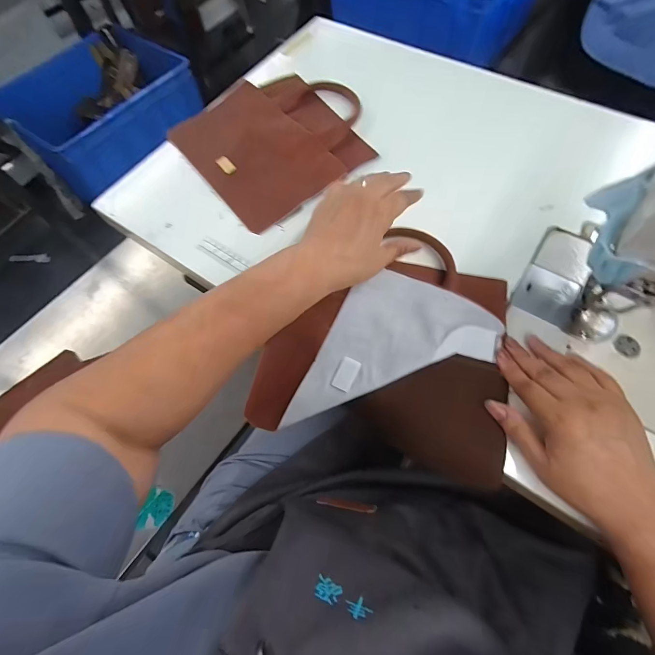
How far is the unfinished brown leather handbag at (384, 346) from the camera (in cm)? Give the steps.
Edge pixels: (248, 396), (507, 396)
Actual span ≈ 29.1 cm
Span in the image = 507 − 248 = 259 px
Focal length ≈ 330 px
Depth = focal length × actual span ÷ span in the image = 330 × 29.1 ÷ 259 = 37.1 cm
